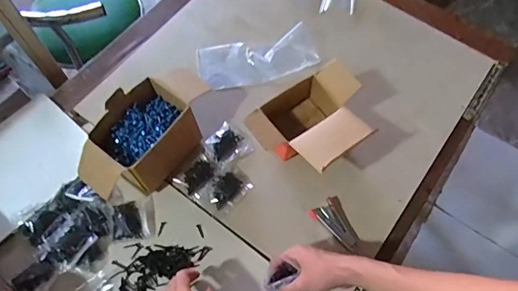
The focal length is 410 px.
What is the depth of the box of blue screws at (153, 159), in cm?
70.9
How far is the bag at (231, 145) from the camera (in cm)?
74.4
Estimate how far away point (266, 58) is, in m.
0.813
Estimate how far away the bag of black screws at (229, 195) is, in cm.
71.1
